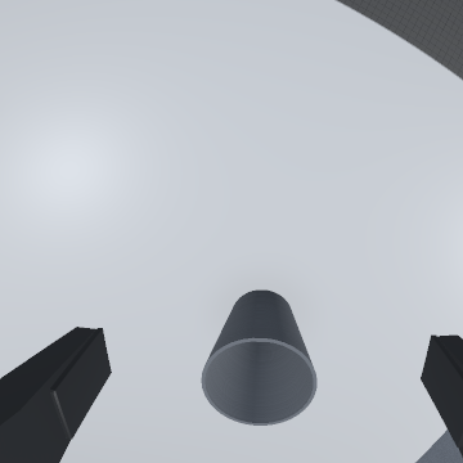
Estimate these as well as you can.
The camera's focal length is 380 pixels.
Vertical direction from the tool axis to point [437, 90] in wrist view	Up
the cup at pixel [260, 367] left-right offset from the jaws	Left by 0.9 cm
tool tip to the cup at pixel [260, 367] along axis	21.9 cm
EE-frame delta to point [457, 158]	Right by 18.8 cm, then up by 4.4 cm, then forward by 25.9 cm
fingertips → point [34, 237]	37.1 cm
